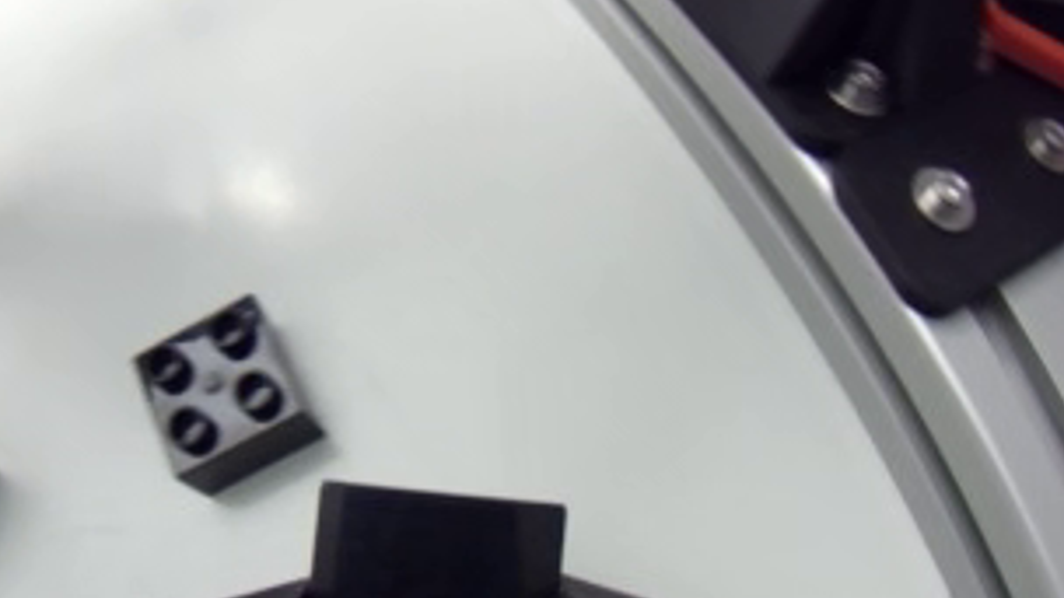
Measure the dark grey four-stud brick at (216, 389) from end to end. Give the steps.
Physical size ≈ 3.4 cm
Endpoints: (185, 331), (258, 467)
Size in the image = √((258 - 185)² + (467 - 331)²) = 154 px
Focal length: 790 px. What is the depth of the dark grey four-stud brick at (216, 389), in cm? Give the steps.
Depth = focal length × physical size / size in the image = 790 × 3.4 / 154 = 17.4 cm
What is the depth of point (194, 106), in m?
0.217
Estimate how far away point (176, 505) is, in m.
0.176
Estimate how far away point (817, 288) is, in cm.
16.2
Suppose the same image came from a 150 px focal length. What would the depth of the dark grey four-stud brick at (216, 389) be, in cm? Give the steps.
Depth = focal length × physical size / size in the image = 150 × 3.4 / 154 = 3.3 cm
